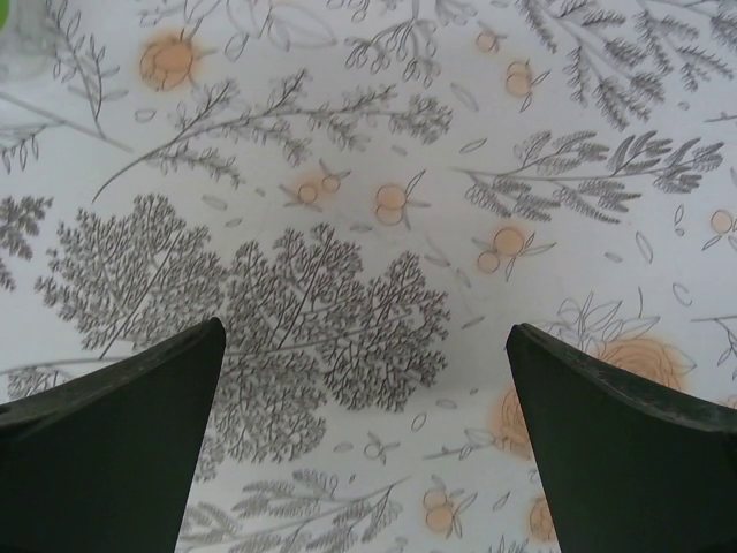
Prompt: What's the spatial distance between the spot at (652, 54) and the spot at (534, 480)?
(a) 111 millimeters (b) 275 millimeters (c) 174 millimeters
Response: (c)

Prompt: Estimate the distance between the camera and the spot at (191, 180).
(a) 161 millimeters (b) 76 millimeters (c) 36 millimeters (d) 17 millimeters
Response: (a)

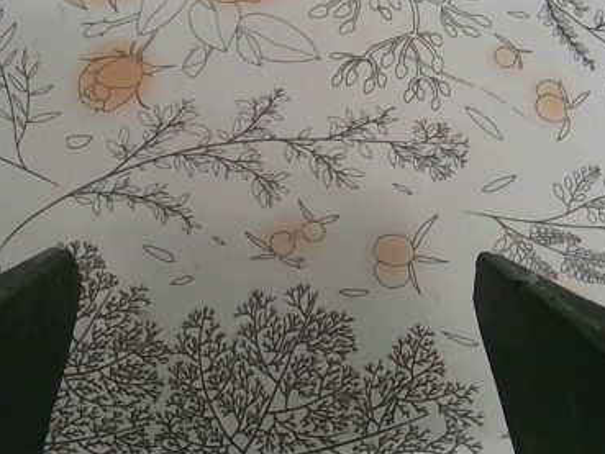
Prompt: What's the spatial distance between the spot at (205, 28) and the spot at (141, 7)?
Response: 20 millimeters

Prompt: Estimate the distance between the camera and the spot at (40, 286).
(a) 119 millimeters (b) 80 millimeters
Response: (a)

